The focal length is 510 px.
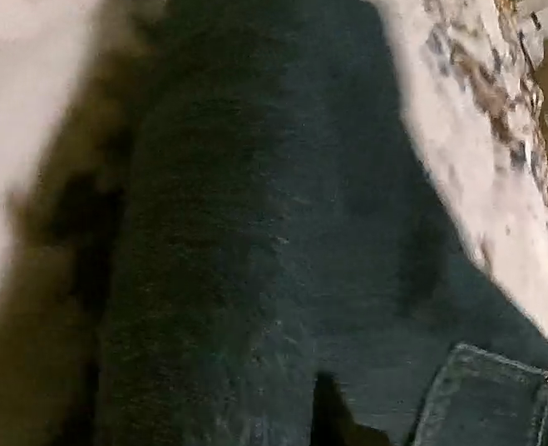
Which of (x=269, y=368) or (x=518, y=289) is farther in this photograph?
(x=518, y=289)

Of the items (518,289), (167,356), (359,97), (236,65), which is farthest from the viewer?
(518,289)

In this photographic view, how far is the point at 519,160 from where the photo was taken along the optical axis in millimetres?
468

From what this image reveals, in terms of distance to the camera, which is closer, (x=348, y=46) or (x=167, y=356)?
(x=167, y=356)

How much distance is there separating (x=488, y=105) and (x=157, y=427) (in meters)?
0.443

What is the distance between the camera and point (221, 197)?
9.5 centimetres

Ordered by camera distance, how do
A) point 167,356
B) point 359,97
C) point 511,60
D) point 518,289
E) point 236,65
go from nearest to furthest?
1. point 167,356
2. point 236,65
3. point 359,97
4. point 518,289
5. point 511,60

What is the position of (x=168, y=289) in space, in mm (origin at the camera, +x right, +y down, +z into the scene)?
(-18, 11, 85)

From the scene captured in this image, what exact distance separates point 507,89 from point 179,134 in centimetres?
56.9

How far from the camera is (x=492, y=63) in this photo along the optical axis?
1.764 ft

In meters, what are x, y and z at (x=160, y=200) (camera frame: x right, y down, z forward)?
(-0.021, -0.004, 0.095)

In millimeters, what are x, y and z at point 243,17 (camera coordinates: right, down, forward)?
(-7, -51, 120)

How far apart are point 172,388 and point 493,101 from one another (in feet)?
1.545

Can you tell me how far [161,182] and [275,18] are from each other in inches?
2.20

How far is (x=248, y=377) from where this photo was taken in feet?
0.268

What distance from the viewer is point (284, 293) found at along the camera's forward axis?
9.5 centimetres

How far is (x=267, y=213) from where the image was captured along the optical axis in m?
0.099

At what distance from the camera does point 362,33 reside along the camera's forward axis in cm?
15.9

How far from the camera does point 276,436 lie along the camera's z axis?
82 mm

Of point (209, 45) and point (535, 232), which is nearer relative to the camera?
point (209, 45)

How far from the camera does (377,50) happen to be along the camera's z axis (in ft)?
0.540

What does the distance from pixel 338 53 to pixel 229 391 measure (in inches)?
4.08
